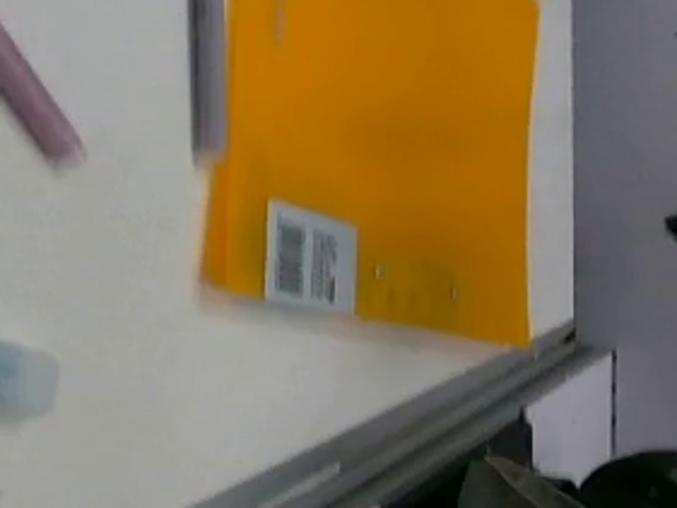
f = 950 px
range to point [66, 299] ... 0.320 m
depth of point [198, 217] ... 0.378 m
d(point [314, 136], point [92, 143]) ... 0.131 m
